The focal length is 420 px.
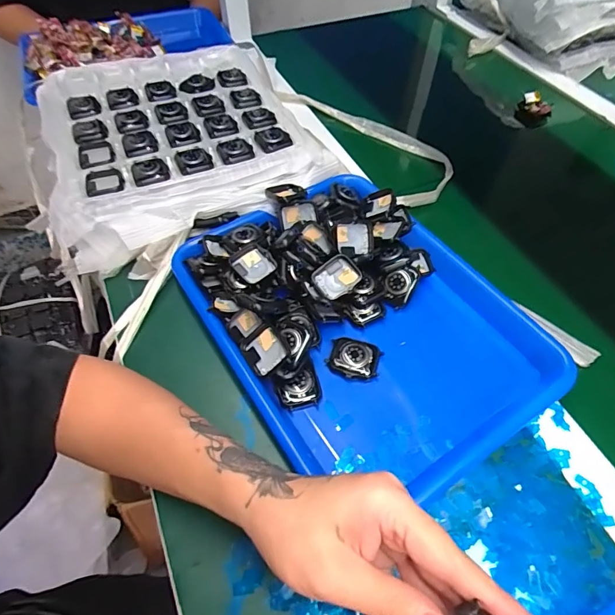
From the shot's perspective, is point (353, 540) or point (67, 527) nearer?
point (353, 540)

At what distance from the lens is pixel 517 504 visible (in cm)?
32.0

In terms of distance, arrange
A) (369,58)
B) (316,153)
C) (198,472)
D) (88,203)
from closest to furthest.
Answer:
(198,472) → (88,203) → (316,153) → (369,58)

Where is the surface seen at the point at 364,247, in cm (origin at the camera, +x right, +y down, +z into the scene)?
(6.0, -6.3, 44.0)

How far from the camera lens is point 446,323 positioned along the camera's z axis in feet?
1.363

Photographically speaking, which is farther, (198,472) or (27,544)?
(27,544)

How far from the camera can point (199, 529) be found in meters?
0.310

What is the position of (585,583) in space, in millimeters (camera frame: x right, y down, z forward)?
(194, 193, 290)

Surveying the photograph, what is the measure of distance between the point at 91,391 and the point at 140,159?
0.291 m

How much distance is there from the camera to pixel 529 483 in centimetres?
32.8

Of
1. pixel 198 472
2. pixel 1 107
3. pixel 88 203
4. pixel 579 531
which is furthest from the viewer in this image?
pixel 1 107

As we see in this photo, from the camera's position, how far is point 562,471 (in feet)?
1.091

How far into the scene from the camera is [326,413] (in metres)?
0.364

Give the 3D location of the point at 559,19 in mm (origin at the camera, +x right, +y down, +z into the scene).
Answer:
(397, -454, 657)

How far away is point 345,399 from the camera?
37.0cm

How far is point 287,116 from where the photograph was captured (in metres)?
0.535

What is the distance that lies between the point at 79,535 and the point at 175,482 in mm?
688

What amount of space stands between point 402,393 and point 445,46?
0.841 meters

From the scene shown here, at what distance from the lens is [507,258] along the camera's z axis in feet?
2.748

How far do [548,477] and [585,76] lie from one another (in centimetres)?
67.3

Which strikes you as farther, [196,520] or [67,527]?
[67,527]

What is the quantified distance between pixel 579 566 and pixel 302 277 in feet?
1.044

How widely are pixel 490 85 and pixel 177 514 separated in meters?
0.910
